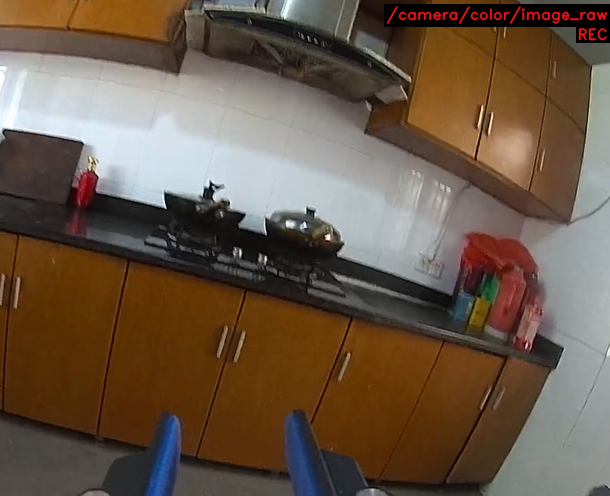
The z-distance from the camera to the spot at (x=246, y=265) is 1.37 metres.
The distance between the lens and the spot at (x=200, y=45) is 1.54 metres.
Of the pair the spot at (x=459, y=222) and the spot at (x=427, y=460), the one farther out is the spot at (x=459, y=222).
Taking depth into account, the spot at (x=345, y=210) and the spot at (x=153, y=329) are 1.05 metres apart.
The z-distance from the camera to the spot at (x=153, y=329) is 1.20 metres.
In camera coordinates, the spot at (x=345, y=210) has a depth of 1.90 metres.
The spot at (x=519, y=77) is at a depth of 1.65 metres.
